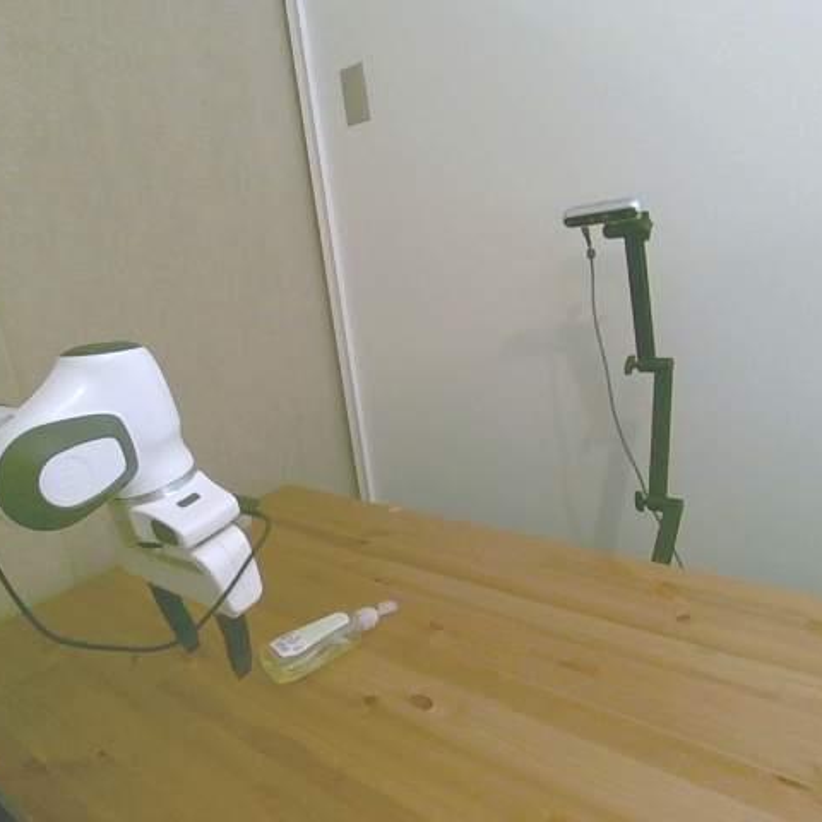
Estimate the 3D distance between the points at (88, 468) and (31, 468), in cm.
4.1
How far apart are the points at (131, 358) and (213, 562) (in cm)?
19.1
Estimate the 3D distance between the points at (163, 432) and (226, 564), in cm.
13.0
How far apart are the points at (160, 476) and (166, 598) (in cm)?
17.5
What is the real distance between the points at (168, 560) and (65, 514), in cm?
14.4
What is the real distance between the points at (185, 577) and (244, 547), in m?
0.08
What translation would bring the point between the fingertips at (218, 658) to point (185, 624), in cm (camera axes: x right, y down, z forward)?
-3.9, -3.2, 1.4
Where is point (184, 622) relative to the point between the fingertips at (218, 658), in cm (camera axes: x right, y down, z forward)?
-4.0, -3.4, 1.2
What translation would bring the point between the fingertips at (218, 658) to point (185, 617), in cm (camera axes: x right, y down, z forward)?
-3.9, -3.9, 1.3
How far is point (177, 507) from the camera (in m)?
0.60
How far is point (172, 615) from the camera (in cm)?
71.4
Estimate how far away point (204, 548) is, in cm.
58.9
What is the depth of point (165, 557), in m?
0.65
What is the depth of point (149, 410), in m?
0.59
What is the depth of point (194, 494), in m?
0.62
